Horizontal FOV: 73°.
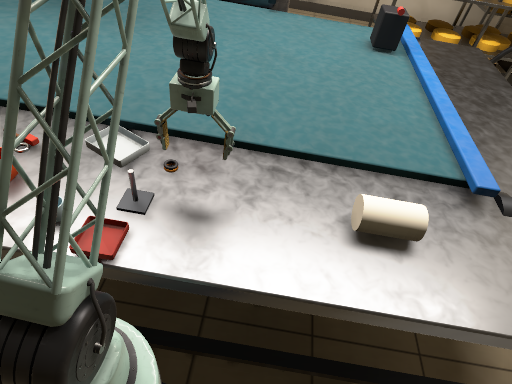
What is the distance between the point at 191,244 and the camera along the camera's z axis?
3.307 feet

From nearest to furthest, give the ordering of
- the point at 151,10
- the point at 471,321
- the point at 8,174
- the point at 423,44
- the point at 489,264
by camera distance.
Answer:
the point at 8,174, the point at 471,321, the point at 489,264, the point at 151,10, the point at 423,44

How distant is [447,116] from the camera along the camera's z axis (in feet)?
5.159

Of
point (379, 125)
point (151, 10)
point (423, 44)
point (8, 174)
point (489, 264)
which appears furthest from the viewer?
point (423, 44)

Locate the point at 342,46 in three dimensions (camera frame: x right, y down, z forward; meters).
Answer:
(0.535, -0.900, 2.129)

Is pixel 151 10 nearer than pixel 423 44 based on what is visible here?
Yes

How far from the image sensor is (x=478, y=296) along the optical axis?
1.004 metres

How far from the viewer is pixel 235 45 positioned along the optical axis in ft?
6.368

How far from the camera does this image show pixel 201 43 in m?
0.802

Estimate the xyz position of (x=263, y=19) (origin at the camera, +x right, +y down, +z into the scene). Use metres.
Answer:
(0.050, -1.150, 2.293)

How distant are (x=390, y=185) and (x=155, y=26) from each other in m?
1.590

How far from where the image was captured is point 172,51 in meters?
1.789

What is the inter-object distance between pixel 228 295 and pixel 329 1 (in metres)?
5.523

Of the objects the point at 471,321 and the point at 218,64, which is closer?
the point at 471,321

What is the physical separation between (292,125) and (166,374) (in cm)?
122.2

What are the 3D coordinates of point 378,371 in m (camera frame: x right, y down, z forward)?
(0.511, 0.748, 1.434)

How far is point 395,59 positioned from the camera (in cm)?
208.7

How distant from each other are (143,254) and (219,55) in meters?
1.250

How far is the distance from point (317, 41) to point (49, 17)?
153.9cm

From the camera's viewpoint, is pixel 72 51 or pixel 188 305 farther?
pixel 188 305

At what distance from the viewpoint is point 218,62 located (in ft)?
5.793

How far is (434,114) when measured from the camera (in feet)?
5.447

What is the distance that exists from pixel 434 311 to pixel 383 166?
0.569m
